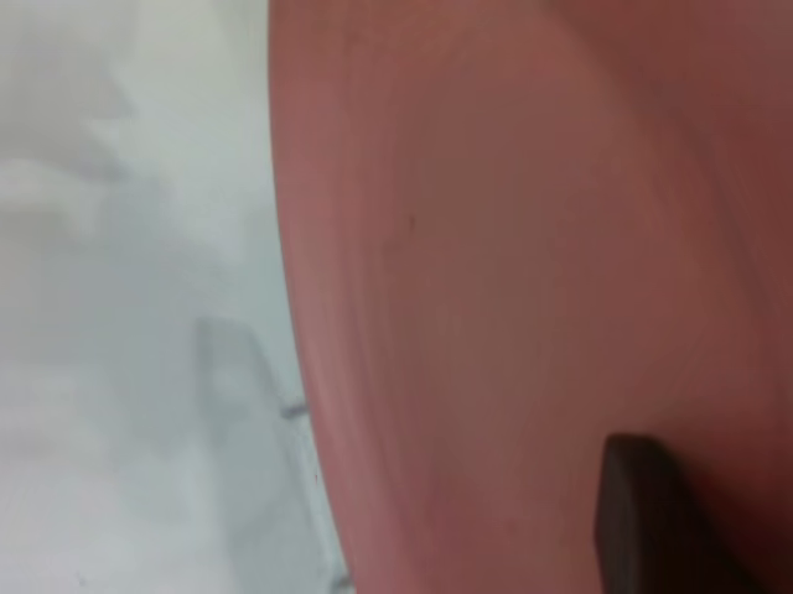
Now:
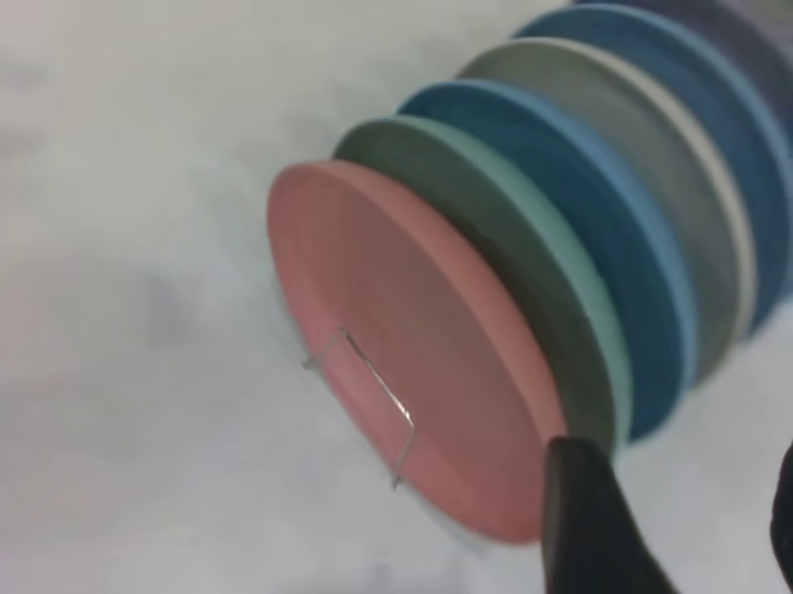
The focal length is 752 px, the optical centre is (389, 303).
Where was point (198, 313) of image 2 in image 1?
[191, 319]
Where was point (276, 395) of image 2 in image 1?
[246, 440]
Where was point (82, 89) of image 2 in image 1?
[153, 46]
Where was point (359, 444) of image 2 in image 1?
[320, 529]
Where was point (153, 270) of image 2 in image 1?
[158, 255]
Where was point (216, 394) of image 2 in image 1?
[178, 415]
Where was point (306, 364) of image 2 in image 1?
[290, 416]
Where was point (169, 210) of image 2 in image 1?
[199, 200]
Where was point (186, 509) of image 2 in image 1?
[96, 539]
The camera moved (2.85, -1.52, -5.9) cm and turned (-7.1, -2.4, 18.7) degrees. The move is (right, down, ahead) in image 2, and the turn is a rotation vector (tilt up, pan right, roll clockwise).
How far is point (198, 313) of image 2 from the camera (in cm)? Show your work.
Match in image 1: (191, 319)
Lens distortion: small
Corrected for the turn = (191, 319) rotated by (7.1, 2.4, -18.7) degrees = (224, 285)
Disparity in y = 285 - 313 = -28 px
Pixels from centre = 285 - 303 = -18 px
Depth = (focal length * move down - pixels from centre * move ahead) / disparity = (752 * (-1.52) - (-18) * (-5.9)) / (-28) = (-1143.04 - 106.2) / (-28) = -1249.24 / (-28) = 44.6 cm
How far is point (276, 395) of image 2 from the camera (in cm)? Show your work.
Match in image 1: (246, 440)
Lens distortion: small
Corrected for the turn = (246, 440) rotated by (7.1, 2.4, -18.7) degrees = (315, 379)
Disparity in x = 315 - 276 = 39 px
Pixels from centre = 315 - 389 = -74 px
Depth = (focal length * move right - pixels from centre * move ahead) / disparity = (752 * 2.85 - (-74) * (-5.9)) / 39 = (2143.2 - 436.6) / 39 = 1706.6 / 39 = 43.8 cm
